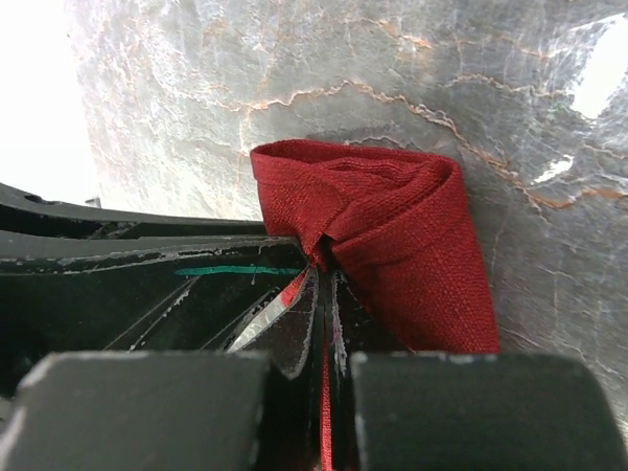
Prompt: The napkin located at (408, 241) is on the left or the right of the end effector?
Response: right

